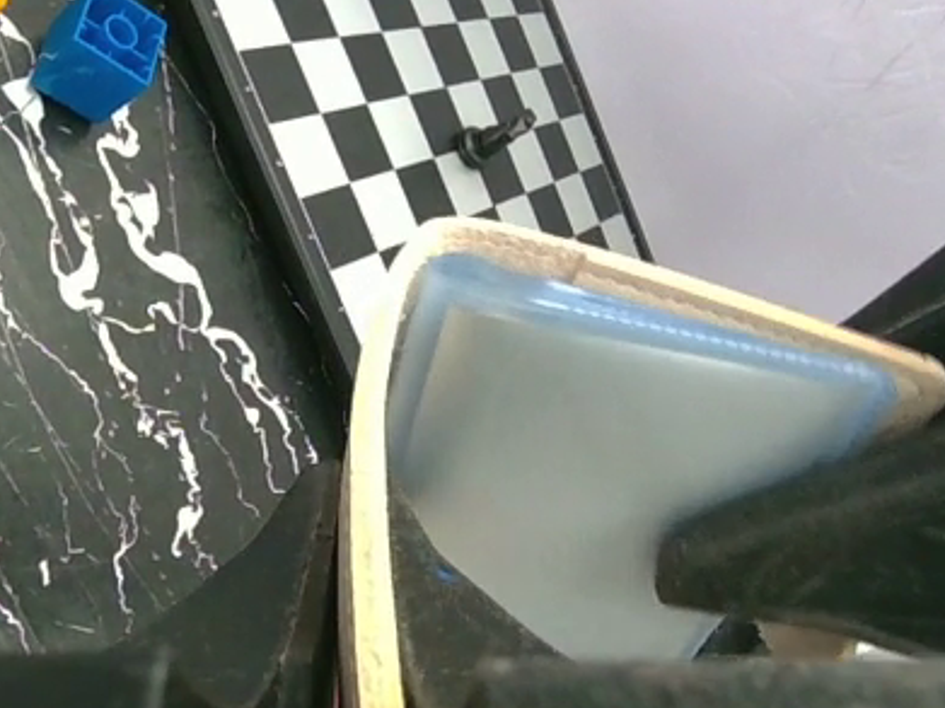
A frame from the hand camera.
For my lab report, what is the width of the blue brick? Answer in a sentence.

The blue brick is approximately 0.043 m in width.

